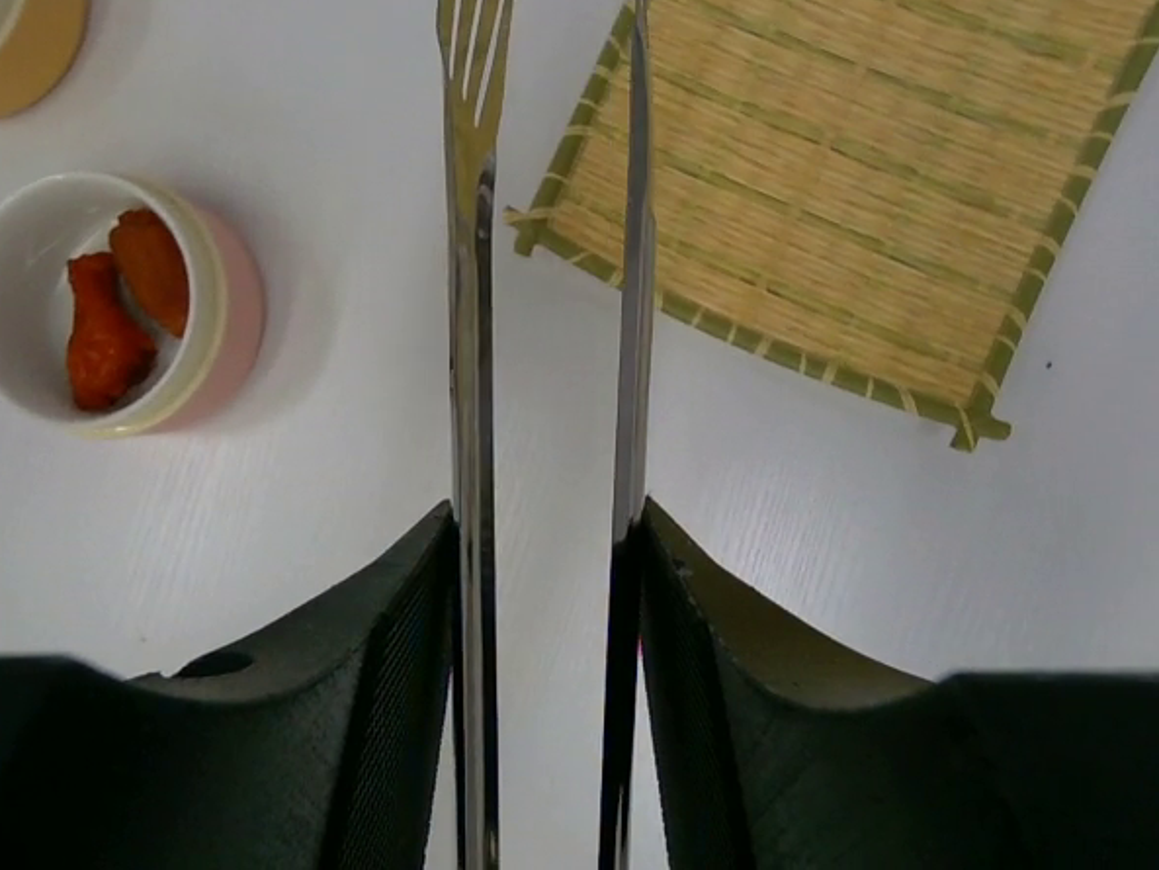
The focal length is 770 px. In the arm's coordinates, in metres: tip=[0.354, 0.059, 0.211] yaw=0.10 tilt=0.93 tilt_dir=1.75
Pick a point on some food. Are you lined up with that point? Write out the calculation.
Food: pixel (110, 352)
Going straight down, the gripper lands at: (599, 476)
Gap right in the picture ≈ -0.209 m
Gap up in the picture ≈ 0.052 m
Picture right, in the arm's axes = (cos(yaw), sin(yaw)) = (cos(0.10), sin(0.10)) = (0.995, 0.100)
Picture up, in the arm's axes = (-sin(yaw), cos(yaw)) = (-0.100, 0.995)
Move = gap right × picture right + gap up × picture up = -0.209 × (0.995, 0.100) + 0.052 × (-0.100, 0.995) = (-0.213, 0.031) m
Target = tip + move = (0.354, 0.059) + (-0.213, 0.031) = (0.141, 0.090) m
Distance to move = √((-0.213)² + 0.031²) = 0.215 m
Lined up (within 0.02 m)? 0.215 ≥ 0.02, so no
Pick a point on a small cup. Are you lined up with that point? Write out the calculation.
Small cup: pixel (20, 304)
Going straight down, the gripper lands at: (599, 476)
Gap right in the picture ≈ -0.260 m
Gap up in the picture ≈ 0.076 m
Picture right, in the arm's axes = (cos(yaw), sin(yaw)) = (cos(0.10), sin(0.10)) = (0.995, 0.100)
Picture up, in the arm's axes = (-sin(yaw), cos(yaw)) = (-0.100, 0.995)
Move = gap right × picture right + gap up × picture up = -0.260 × (0.995, 0.100) + 0.076 × (-0.100, 0.995) = (-0.266, 0.050) m
Target = tip + move = (0.354, 0.059) + (-0.266, 0.050) = (0.088, 0.109) m
Distance to move = √((-0.266)² + 0.050²) = 0.271 m
Lined up (within 0.02 m)? 0.271 ≥ 0.02, so no
